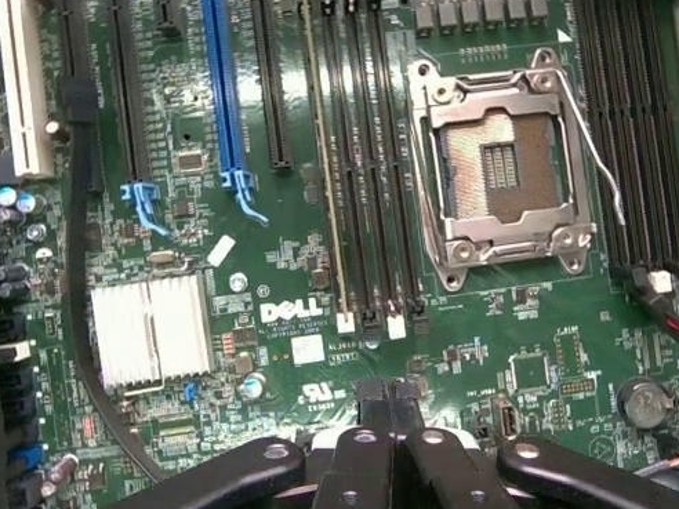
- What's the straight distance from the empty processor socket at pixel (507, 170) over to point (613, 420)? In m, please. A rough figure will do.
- 0.12 m
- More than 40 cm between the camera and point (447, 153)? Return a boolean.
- false
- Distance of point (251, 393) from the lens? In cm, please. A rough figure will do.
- 24 cm
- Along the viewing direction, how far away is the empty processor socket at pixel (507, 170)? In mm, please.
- 238 mm
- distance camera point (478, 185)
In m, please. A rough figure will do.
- 0.24 m
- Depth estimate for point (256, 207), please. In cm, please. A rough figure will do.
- 24 cm
